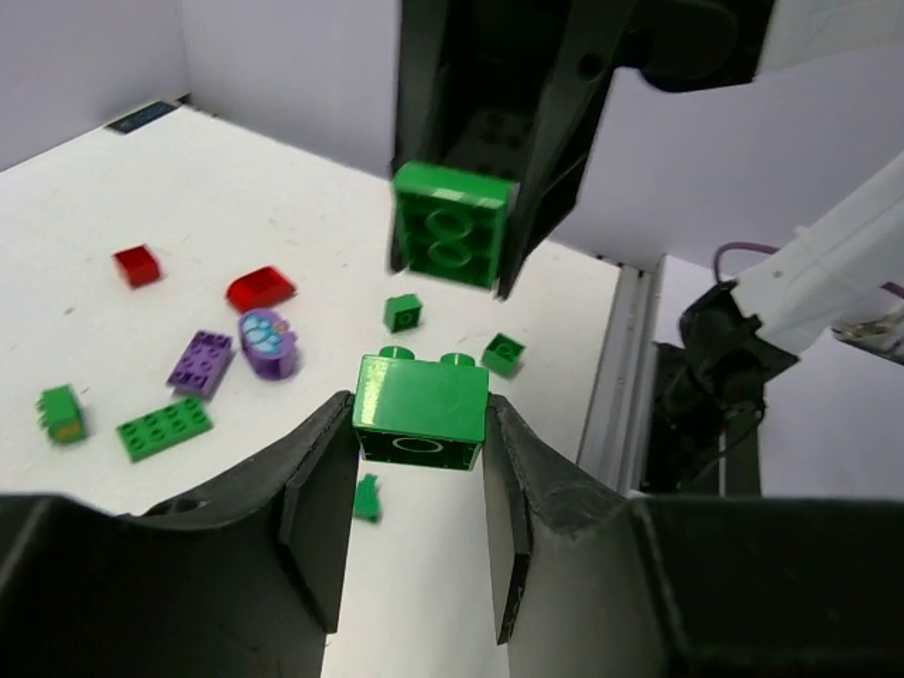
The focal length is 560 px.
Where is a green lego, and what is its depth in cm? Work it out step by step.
Pixel: (449, 211)
Endpoints: (395, 213), (503, 235)
Apparent span = sqrt((503 - 395)^2 + (235 - 213)^2) = 110 px
Physical span: about 3.2 cm
Depth = focal length * physical span / apparent span = 560 * 3.2 / 110 = 16.3 cm
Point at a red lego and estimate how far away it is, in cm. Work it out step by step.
Pixel: (264, 286)
Endpoints: (230, 302), (284, 278)
Apparent span = sqrt((284 - 230)^2 + (302 - 278)^2) = 59 px
Physical span: about 5.7 cm
Depth = focal length * physical span / apparent span = 560 * 5.7 / 59 = 54.1 cm
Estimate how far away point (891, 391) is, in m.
0.653
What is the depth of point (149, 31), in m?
0.738
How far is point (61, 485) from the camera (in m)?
0.399
